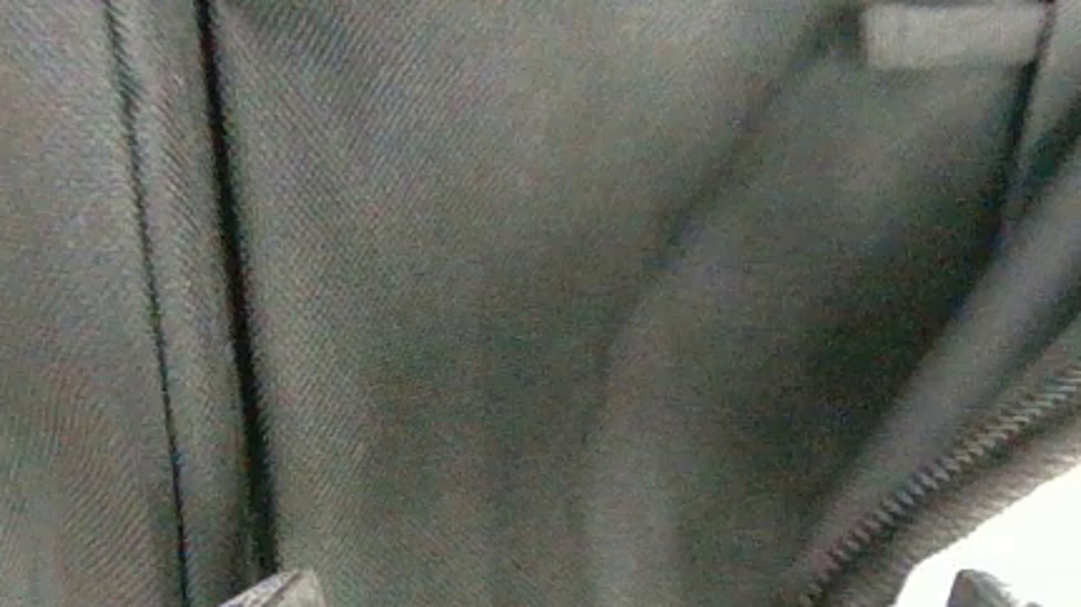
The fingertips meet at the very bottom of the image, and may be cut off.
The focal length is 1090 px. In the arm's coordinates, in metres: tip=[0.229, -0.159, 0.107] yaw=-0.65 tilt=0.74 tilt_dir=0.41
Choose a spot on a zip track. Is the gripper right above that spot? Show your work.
Zip track: at (874, 533)
Where the gripper would land: (534, 511)
Gap right in the image ~ 0.024 m
Gap up in the image ~ 0.012 m (measured in the arm's xy plane; from this camera angle, the point appears below the landing spot)
Image right, in the arm's axes = (cos(yaw), sin(yaw)) = (cos(-0.65), sin(-0.65)) = (0.796, -0.605)
Image up, in the arm's axes = (-sin(yaw), cos(yaw)) = (0.605, 0.796)
Move = gap right * image right + gap up * image up = 0.024 * (0.796, -0.605) + 0.012 * (0.605, 0.796) = (0.026, -0.005) m
Goal = tip + move = (0.229, -0.159) + (0.026, -0.005) = (0.255, -0.164) m
Length of the move = sqrt(0.026**2 + (-0.005)**2) = 0.026 m
Lined up (within 0.02 m)? 0.026 >= 0.02, so no
